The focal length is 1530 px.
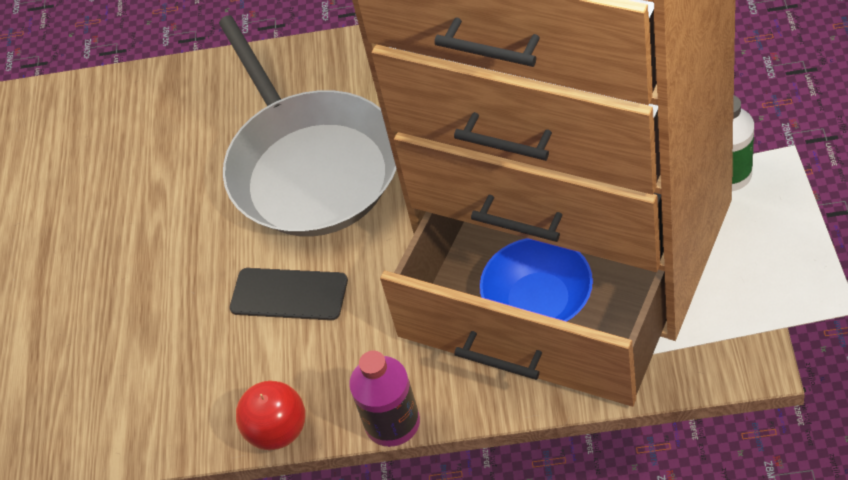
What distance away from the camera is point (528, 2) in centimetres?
143.2

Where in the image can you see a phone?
[289,293]

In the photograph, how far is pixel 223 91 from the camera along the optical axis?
7.177 ft

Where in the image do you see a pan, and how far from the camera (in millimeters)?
(305, 155), 2087 millimeters

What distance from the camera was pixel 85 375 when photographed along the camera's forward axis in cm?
193.1

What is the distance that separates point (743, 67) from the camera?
3047 mm

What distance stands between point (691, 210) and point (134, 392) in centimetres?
72.3

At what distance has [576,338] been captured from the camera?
1.70 m

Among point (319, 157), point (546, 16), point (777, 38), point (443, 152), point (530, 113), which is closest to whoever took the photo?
point (546, 16)

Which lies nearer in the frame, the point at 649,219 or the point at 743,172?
the point at 649,219

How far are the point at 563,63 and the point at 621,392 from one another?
45.0 centimetres

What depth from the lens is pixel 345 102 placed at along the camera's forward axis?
2.09 metres

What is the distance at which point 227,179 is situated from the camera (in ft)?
6.67

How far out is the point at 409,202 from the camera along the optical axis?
182.8cm

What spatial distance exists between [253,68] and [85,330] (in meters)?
0.44

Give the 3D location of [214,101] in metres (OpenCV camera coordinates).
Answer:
(-0.299, -0.198, 2.178)

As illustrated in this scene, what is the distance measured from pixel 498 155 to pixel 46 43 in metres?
2.00

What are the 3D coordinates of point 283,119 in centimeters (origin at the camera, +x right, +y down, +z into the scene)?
(-19.4, -16.6, 210.6)

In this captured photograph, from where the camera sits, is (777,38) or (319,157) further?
(777,38)
